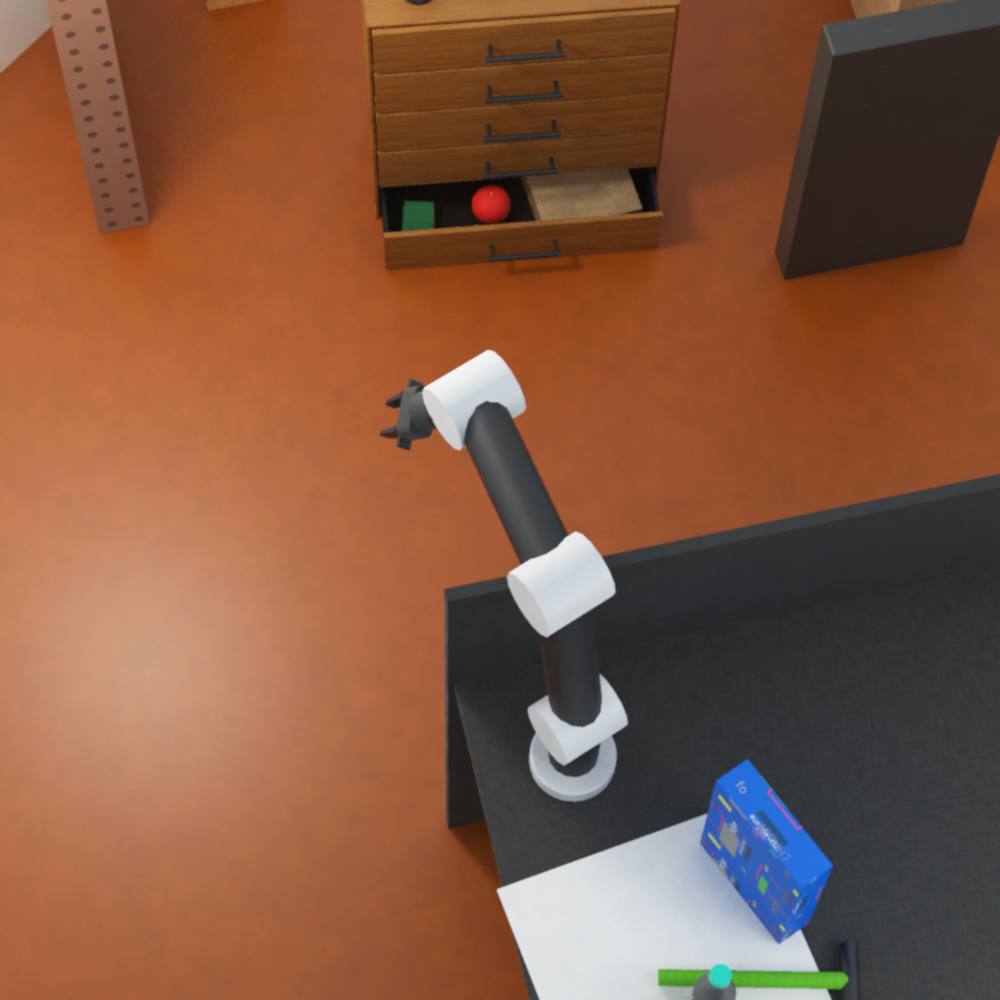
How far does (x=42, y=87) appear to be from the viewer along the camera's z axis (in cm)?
539.8

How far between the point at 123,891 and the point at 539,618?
4.676 feet

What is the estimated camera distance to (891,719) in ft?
13.453

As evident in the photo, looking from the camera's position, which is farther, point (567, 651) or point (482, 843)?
point (482, 843)

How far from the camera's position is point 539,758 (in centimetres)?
402.8

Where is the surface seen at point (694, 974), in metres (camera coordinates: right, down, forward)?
(0.281, 0.686, 3.899)

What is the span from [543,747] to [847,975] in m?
0.557

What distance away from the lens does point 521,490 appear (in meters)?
3.628

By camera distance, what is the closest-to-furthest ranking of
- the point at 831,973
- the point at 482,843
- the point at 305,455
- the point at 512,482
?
the point at 512,482
the point at 831,973
the point at 482,843
the point at 305,455

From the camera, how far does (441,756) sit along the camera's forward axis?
15.756 ft

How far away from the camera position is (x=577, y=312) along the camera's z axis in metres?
5.195

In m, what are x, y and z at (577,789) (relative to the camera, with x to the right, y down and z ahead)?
(0.115, 0.430, 4.008)

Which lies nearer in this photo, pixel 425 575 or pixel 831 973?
pixel 831 973

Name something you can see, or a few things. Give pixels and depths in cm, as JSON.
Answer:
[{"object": "box", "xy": [764, 852], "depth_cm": 374.9}]

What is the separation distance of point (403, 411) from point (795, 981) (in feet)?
3.279

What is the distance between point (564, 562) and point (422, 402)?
0.390 meters

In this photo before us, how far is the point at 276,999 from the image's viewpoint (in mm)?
4609

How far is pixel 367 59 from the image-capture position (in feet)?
15.982
